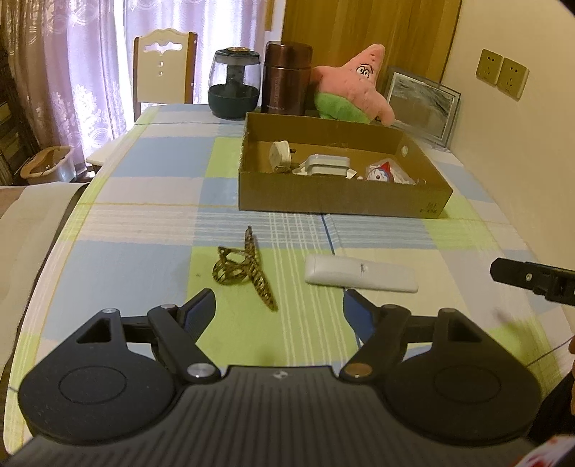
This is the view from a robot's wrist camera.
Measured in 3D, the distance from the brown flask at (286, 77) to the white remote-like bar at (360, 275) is 464 millimeters.
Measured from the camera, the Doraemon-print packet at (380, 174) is 368 millimeters away.
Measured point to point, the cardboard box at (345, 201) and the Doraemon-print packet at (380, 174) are 69 millimeters apart.
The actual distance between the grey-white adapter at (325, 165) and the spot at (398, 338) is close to 337 millimeters.
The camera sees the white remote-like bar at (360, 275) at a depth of 296 millimeters.
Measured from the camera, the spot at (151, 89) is 1112 millimeters away.
